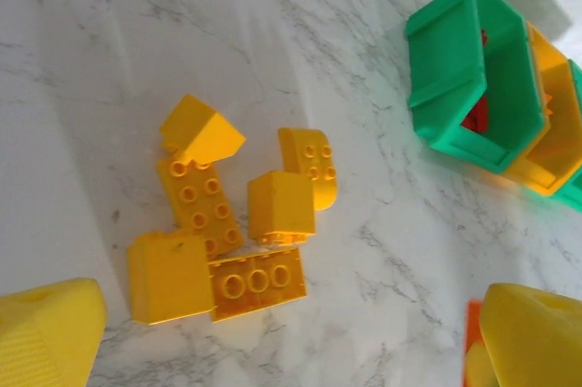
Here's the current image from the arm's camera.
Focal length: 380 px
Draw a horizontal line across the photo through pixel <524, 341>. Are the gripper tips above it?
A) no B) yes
B) yes
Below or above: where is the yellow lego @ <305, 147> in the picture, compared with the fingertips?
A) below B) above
B) above
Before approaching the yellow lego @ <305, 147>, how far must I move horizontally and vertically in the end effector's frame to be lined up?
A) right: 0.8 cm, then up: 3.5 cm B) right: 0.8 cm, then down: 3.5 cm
B) right: 0.8 cm, then down: 3.5 cm
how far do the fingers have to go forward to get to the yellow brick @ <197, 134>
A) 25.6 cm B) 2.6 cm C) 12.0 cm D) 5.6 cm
C) 12.0 cm
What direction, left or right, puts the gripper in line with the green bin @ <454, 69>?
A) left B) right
B) right
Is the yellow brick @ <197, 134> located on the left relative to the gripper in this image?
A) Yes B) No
A) Yes
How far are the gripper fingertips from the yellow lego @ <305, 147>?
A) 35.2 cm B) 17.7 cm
B) 17.7 cm
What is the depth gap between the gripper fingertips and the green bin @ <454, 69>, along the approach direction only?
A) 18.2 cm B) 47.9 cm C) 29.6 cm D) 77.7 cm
C) 29.6 cm
